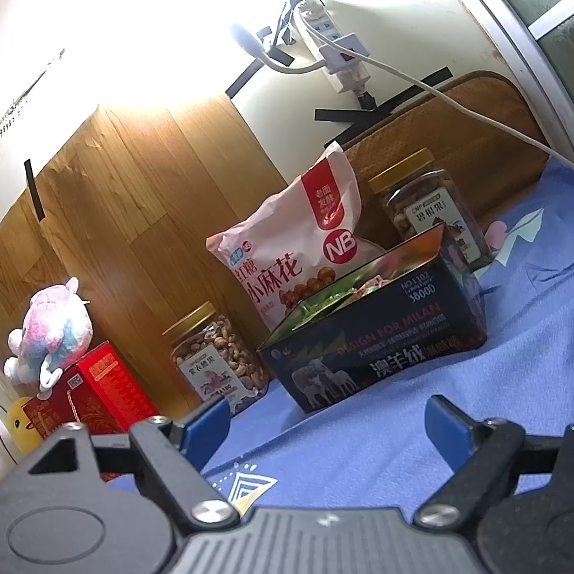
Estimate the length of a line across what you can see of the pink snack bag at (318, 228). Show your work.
Physical size: about 19.8 cm
Edge pixels: (242, 286), (361, 197)
Apparent size = sqrt((361 - 242)^2 + (286 - 197)^2) = 149 px
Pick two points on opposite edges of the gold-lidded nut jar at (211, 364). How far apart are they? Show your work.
Physical size: about 9.8 cm
Edge pixels: (188, 382), (243, 341)
Apparent size = sqrt((243 - 188)^2 + (382 - 341)^2) = 69 px
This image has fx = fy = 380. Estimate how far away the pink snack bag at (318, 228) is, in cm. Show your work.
Distance = focal length * physical size / apparent size = 380 * 19.8 / 149 = 50.5 cm
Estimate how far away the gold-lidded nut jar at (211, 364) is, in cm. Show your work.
Distance = focal length * physical size / apparent size = 380 * 9.8 / 69 = 54.0 cm
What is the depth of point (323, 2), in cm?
45.9
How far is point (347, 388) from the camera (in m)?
0.351
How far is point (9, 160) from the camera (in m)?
0.521
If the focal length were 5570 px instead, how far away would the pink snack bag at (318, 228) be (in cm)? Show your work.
Distance = focal length * physical size / apparent size = 5570 * 19.8 / 149 = 740.2 cm
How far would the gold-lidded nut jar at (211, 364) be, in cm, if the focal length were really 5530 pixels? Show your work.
Distance = focal length * physical size / apparent size = 5530 * 9.8 / 69 = 785.4 cm
